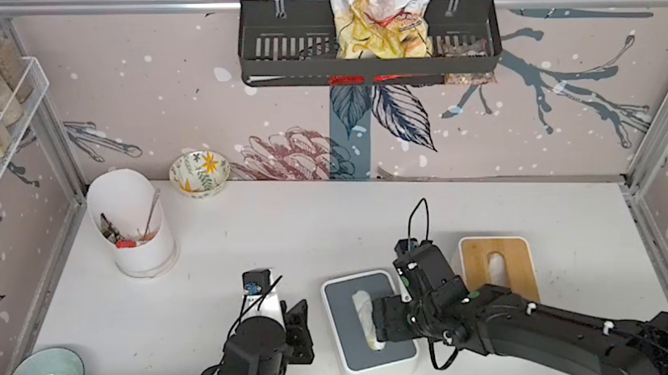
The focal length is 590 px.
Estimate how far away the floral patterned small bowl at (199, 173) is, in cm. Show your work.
Edge pixels: (168, 173), (230, 173)
Actual size ≈ 12.5 cm
Size in the image = 230 - 168 = 62 px
Depth = focal length * actual size / size in the image = 590 * 12.5 / 62 = 119.0 cm
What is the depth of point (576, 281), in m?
1.082
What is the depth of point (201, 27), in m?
1.021
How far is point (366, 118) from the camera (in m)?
1.179
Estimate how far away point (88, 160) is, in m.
1.224
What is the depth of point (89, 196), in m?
1.000
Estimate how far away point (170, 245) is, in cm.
108.8
